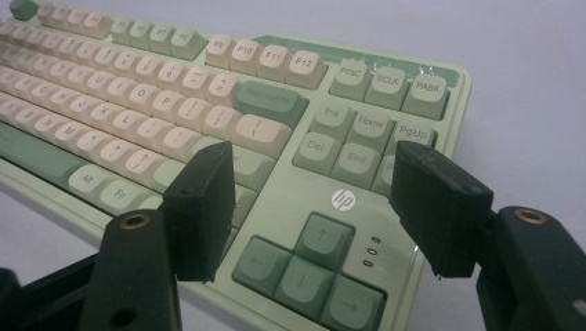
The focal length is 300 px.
Trimming the picture strip by strip from its top, does the arrow keys at (304,265) survive longer than the Backspace key at (270,99)?
=> yes
Which of the arrow keys at (304,265) or the Backspace key at (270,99) sits with a smaller gap to the image's upper border?
=> the Backspace key
